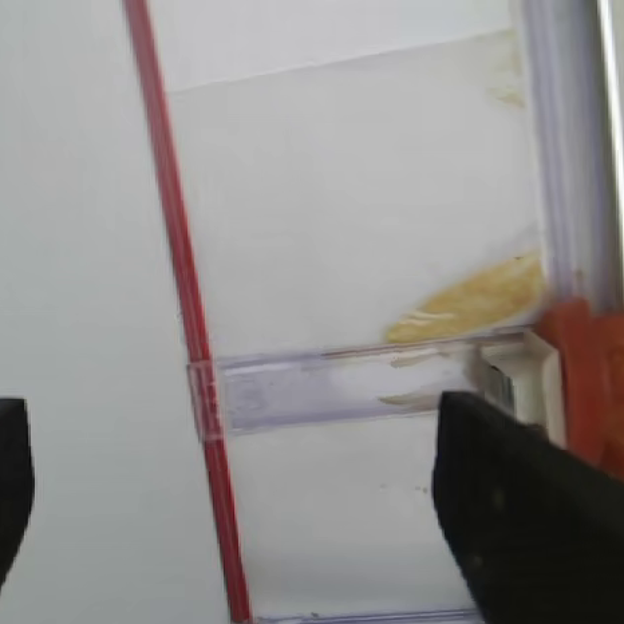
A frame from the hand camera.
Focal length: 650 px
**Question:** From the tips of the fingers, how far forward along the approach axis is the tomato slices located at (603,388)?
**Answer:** Roughly 11.0 centimeters

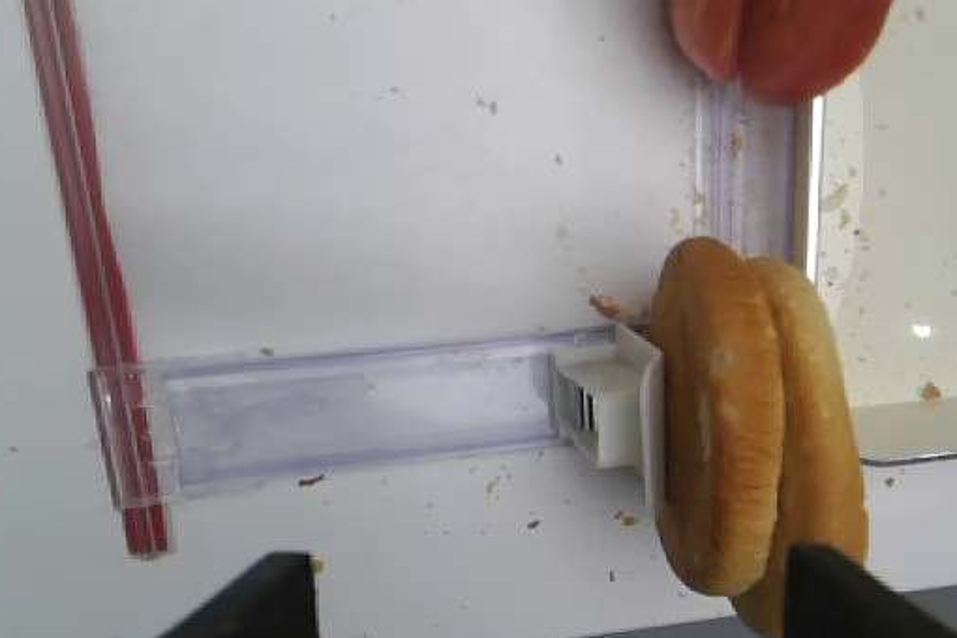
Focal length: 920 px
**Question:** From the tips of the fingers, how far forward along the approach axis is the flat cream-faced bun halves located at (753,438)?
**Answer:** Roughly 6.7 centimeters

